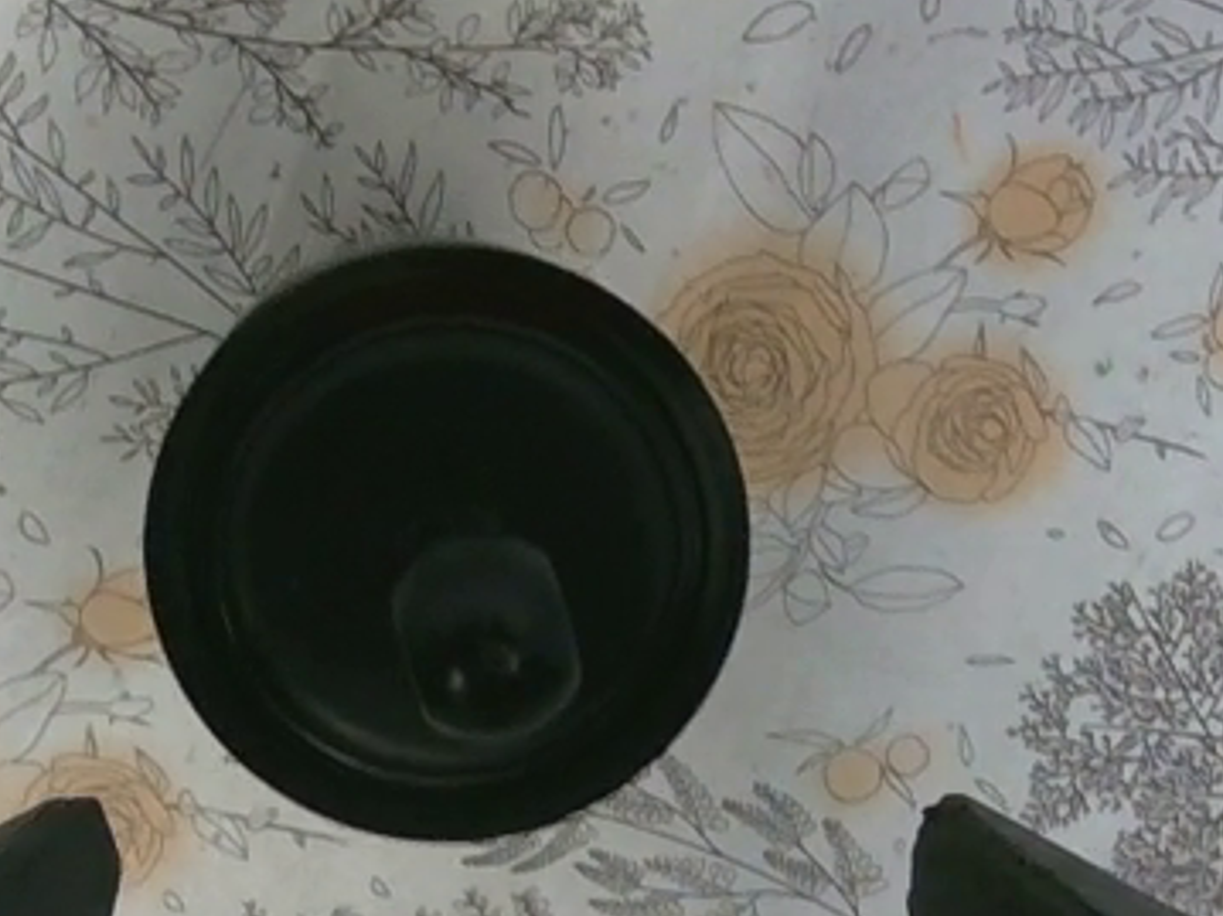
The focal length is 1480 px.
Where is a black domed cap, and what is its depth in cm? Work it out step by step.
Position in the image: (451, 495)
Endpoints: (148, 543), (744, 543)
Size in pixels = 744 − 148 = 596 px
Physical size ≈ 6.0 cm
Depth = focal length × physical size ÷ size in pixels = 1480 × 6.0 ÷ 596 = 14.9 cm
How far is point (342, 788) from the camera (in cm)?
15.2
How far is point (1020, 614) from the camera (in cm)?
27.4
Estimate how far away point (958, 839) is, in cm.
13.3
